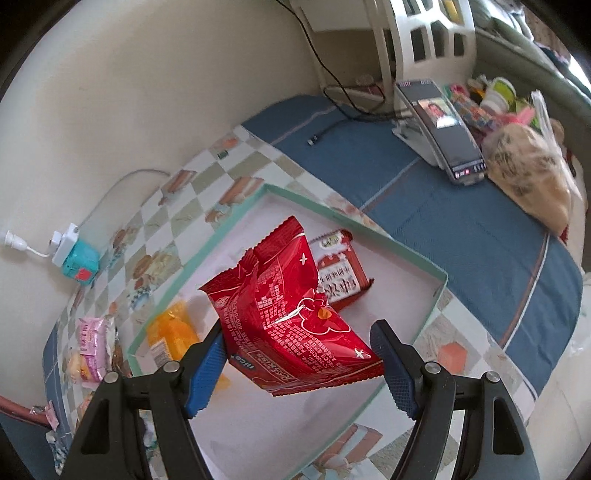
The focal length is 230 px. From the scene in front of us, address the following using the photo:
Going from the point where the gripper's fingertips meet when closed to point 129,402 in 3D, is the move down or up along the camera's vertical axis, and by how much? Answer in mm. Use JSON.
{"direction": "down", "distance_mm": 17}

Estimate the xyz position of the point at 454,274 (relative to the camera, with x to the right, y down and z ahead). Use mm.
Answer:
(151, 14, 184)

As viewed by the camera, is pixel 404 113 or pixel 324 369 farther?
pixel 404 113

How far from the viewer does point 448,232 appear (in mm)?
204

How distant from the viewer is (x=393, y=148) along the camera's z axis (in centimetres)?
28.2

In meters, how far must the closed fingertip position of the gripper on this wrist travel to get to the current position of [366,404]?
0.086

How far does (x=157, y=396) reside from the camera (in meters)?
0.053

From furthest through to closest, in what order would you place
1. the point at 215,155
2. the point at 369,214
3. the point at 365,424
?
the point at 215,155
the point at 369,214
the point at 365,424

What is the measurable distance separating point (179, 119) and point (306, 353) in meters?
0.508

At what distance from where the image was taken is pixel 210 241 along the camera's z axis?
253mm

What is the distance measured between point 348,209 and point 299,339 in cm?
19.5

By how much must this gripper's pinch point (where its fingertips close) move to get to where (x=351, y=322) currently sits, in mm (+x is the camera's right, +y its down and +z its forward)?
(45, 18, 64)

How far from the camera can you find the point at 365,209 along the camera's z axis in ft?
0.806

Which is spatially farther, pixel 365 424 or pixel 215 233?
pixel 215 233

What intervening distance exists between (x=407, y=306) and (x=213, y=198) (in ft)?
1.018

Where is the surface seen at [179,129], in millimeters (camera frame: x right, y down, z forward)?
(-259, -283, 383)

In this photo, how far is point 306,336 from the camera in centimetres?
8.9

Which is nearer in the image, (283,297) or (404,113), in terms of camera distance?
(283,297)

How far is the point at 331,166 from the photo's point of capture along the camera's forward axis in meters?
0.294

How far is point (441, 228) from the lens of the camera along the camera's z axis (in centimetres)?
20.9

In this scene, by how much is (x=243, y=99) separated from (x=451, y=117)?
1.412 feet

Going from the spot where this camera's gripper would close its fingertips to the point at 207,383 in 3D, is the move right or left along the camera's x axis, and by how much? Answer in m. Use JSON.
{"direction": "left", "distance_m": 0.037}

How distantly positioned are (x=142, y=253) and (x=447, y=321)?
1.479 feet

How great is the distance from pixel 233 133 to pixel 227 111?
72 millimetres

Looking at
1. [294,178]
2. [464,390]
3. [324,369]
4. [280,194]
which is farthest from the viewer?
[294,178]

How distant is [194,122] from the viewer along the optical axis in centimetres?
39.1

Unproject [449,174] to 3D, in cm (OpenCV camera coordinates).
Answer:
(18.2, -10.4, 21.8)
